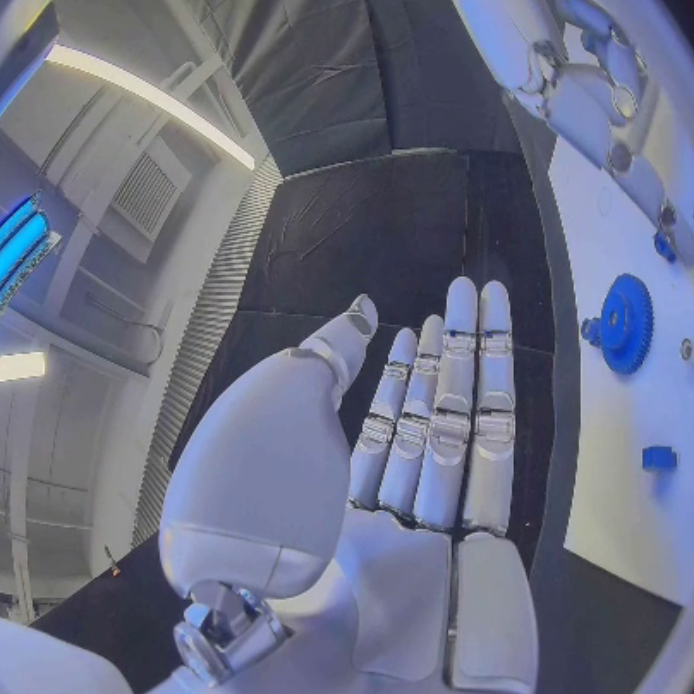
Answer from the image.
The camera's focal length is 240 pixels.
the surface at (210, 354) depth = 111 centimeters
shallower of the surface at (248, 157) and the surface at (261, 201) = the surface at (261, 201)
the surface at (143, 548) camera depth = 49 centimeters
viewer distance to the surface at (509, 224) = 75 centimeters
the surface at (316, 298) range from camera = 92 centimeters
